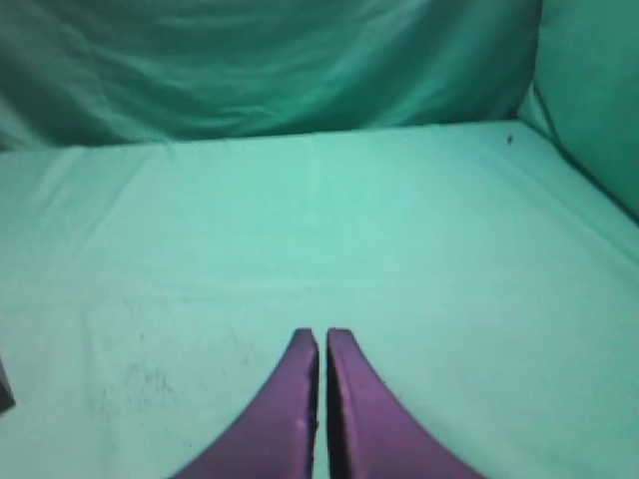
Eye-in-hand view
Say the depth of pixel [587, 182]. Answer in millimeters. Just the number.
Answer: 537
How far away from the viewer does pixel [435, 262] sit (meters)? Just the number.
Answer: 0.441
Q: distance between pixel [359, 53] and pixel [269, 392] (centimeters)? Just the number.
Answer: 66.6
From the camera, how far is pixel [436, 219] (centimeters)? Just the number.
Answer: 50.3
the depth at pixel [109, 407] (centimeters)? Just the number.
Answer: 33.8
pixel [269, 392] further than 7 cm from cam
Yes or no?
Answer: yes
